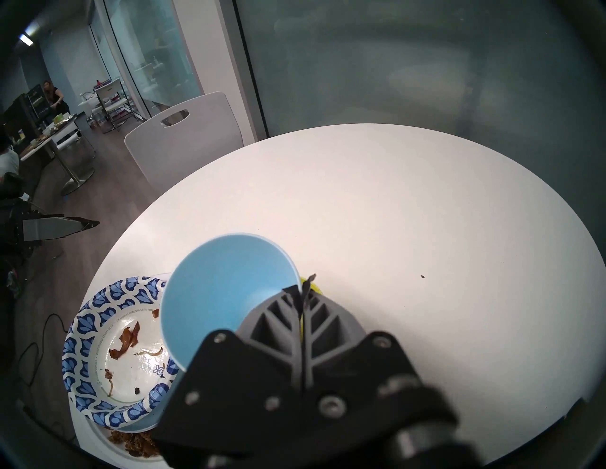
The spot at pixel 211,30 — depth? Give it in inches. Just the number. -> 34.8
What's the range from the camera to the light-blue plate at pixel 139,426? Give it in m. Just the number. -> 0.178
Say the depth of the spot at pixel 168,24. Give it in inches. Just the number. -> 50.4
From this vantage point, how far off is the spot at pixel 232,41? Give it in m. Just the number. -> 0.860
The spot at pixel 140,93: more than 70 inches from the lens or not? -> Yes.
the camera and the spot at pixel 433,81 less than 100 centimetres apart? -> Yes.
